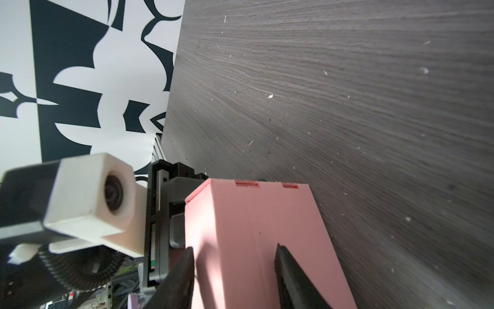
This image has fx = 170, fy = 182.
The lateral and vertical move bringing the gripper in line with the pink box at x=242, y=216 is 0.2 inches right and 0.5 inches up.
